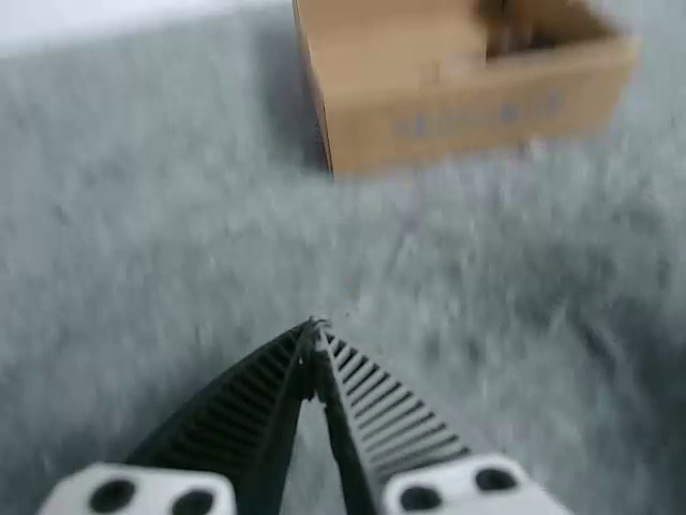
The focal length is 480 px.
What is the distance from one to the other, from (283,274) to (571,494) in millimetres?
138

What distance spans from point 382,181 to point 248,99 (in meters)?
0.12

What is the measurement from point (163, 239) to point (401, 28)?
0.727ft

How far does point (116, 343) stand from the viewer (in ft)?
0.68

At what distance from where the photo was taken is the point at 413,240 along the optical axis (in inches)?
8.86

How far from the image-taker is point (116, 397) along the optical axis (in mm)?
192

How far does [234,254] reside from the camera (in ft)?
0.75

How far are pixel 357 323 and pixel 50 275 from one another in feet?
0.49

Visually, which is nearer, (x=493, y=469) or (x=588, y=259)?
(x=493, y=469)

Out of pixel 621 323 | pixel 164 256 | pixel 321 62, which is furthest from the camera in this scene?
pixel 321 62

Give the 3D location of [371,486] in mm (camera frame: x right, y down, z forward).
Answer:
(4, 35, 75)

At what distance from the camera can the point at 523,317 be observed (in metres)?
0.20

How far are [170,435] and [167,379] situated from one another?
0.12m

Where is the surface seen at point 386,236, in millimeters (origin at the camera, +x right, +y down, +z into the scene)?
(20, -10, 228)

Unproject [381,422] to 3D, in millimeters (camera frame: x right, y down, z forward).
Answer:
(7, 31, 91)

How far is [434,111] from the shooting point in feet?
0.75

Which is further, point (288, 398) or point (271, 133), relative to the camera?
point (271, 133)

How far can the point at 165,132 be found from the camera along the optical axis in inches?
11.57

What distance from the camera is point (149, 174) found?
0.889ft

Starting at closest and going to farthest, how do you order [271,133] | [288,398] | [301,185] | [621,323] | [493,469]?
[493,469]
[288,398]
[621,323]
[301,185]
[271,133]

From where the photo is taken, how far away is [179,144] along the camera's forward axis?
0.29 m

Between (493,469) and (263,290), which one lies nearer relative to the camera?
(493,469)

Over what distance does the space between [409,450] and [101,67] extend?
36.3 cm
